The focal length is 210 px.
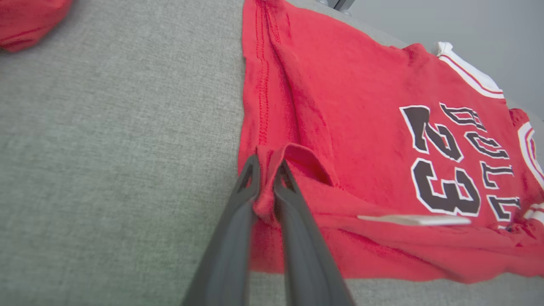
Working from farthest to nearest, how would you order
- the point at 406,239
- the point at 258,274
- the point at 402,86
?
the point at 402,86 > the point at 406,239 > the point at 258,274

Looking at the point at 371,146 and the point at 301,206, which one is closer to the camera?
the point at 301,206

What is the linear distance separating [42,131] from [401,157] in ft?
0.745

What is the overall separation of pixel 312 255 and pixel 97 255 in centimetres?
9.2

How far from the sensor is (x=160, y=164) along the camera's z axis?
0.106 metres

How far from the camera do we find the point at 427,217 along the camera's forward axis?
143mm

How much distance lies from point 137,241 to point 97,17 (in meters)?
0.143

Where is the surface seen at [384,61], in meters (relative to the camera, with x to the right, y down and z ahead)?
(0.119, -0.090, 0.212)

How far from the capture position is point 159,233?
9.5cm

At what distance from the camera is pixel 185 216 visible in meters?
0.101

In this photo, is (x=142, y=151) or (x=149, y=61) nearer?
(x=142, y=151)

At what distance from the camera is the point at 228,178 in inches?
4.50

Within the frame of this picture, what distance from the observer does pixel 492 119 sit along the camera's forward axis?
0.799ft

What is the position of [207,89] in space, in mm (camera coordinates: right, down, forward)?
(-41, -37, 132)

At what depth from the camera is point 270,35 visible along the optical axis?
0.555 feet

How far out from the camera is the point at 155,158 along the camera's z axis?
0.349 ft

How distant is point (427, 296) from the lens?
0.129m

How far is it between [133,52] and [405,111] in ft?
0.725

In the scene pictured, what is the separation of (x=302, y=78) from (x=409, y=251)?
136mm

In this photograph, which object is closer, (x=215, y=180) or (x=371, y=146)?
(x=215, y=180)

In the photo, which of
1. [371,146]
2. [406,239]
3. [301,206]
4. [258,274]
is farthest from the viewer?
[371,146]

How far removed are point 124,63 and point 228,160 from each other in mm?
86

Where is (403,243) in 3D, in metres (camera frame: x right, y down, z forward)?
(0.082, 0.060, 0.126)
